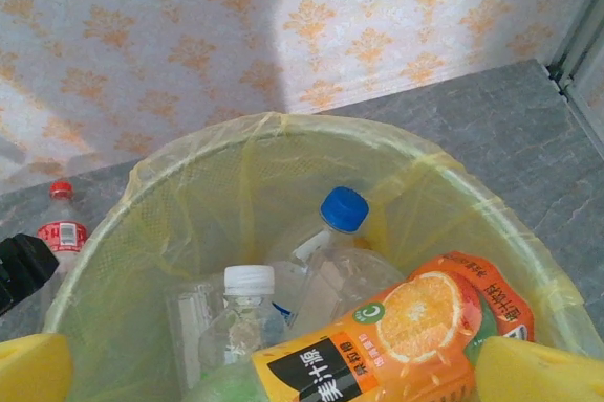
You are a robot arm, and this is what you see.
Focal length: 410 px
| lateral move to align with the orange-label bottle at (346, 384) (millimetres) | right by 31 |
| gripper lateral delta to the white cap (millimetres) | left by 19 |
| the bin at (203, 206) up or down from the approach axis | down |
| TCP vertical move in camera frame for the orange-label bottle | down |
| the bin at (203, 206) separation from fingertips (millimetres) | 201 |
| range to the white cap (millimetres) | 260 |
